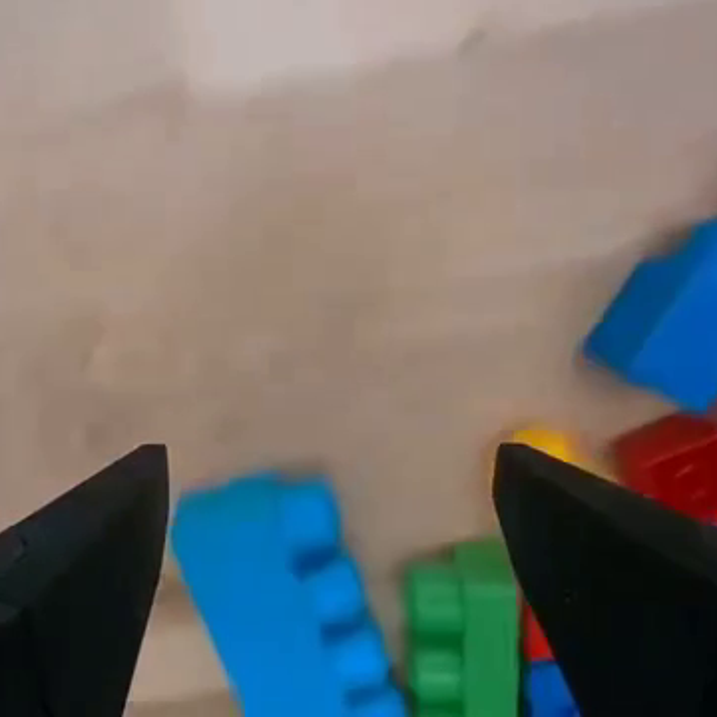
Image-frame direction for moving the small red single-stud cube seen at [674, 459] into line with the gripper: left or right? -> Left.
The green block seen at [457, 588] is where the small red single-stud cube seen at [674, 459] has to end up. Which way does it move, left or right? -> Left.
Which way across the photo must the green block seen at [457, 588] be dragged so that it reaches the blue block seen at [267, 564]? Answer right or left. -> Left.
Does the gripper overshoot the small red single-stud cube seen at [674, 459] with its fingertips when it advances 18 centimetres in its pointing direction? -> Yes.
